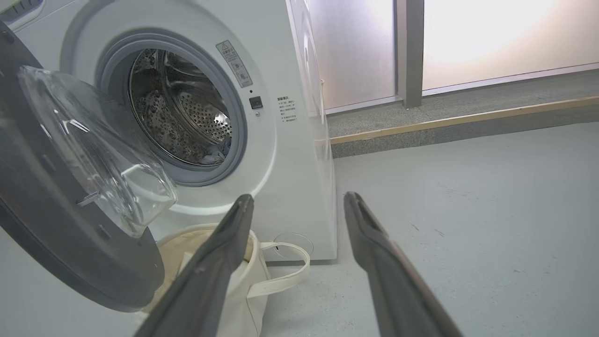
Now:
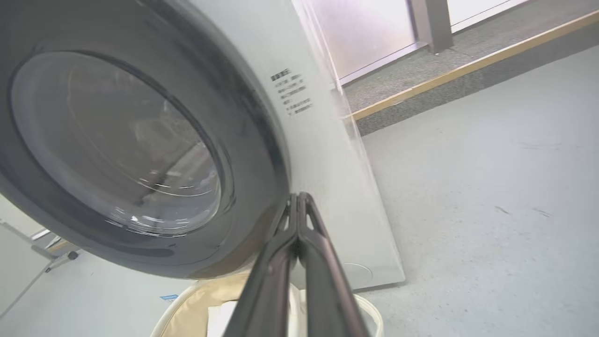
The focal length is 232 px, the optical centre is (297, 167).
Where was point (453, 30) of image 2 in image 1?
[423, 94]
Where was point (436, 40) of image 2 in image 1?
[409, 98]
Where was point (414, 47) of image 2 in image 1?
[393, 99]
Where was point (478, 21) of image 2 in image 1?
[444, 92]
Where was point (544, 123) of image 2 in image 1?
[464, 176]
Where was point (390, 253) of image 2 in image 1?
[328, 231]
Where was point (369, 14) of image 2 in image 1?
[363, 65]
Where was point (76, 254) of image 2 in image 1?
hidden
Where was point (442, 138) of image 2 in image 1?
[392, 172]
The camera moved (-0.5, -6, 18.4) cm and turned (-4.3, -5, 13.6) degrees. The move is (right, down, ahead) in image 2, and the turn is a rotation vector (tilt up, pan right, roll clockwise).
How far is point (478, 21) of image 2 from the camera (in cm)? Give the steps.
Same point in image 1: (444, 92)
Lens distortion: too large to triangulate
Depth ≈ 94.8 cm
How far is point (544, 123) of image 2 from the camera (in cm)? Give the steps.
Same point in image 1: (464, 176)
Lens distortion: too large to triangulate
Depth ≈ 61.1 cm
